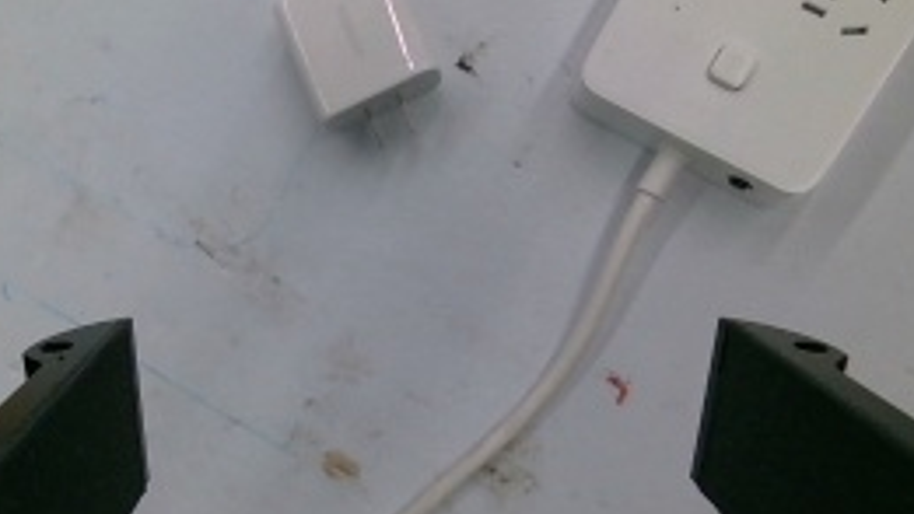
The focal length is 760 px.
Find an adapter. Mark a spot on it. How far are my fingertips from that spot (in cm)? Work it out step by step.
Where the fingertips would meet: pixel (418, 407), depth: about 11.4 cm
Adapter: pixel (358, 40), depth: about 26.7 cm
Forward = object depth - fingertip depth = 26.7 - 11.4 = 15.3 cm
Right of the fingertips: about -0.8 cm
Down from the fingertips: about -11.9 cm
Total distance = sqrt(forward^2 + right^2 + down^2) = sqrt(15.3^2 + (-0.8)^2 + (-11.9)^2) = 19.4 cm
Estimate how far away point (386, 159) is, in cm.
29.8
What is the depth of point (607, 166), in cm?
28.3
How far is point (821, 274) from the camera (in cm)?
27.2
